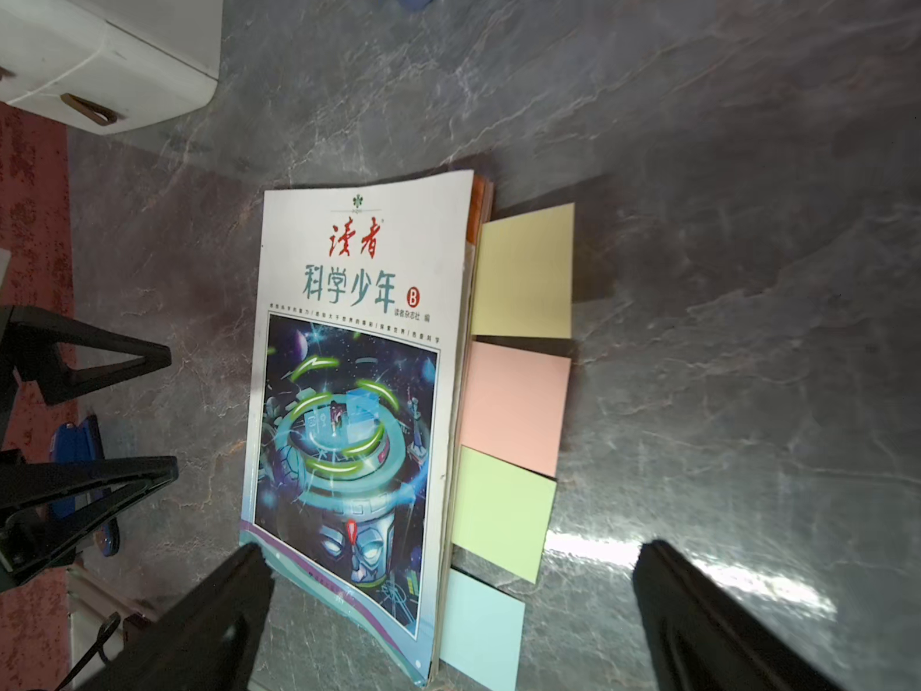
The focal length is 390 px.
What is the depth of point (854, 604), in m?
0.138
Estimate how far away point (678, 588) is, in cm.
7.9
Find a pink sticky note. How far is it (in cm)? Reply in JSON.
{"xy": [515, 394], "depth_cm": 19.7}
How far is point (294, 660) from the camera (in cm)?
29.9
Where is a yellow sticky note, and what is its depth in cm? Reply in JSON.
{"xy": [522, 282], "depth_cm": 19.7}
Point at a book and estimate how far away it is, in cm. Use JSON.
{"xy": [367, 253], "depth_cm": 25.1}
